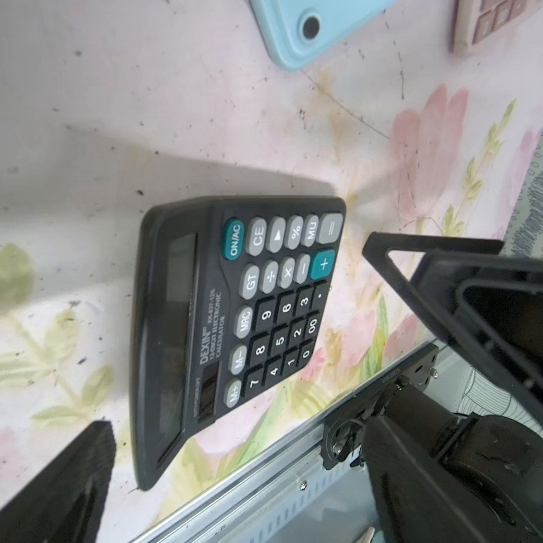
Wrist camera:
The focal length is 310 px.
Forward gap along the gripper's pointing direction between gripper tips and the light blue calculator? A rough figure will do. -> Looks like 10 cm.
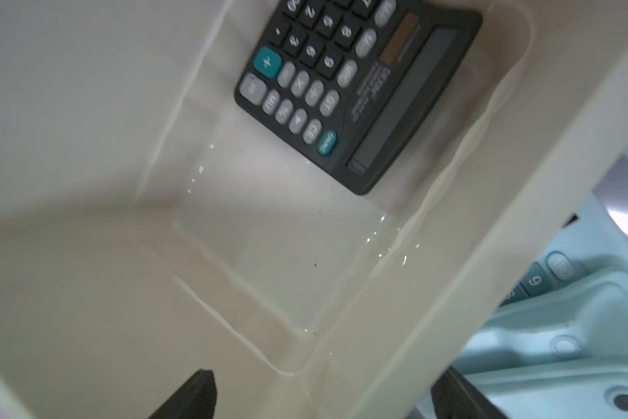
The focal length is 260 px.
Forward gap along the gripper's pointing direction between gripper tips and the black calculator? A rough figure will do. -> Looks like 14 cm.
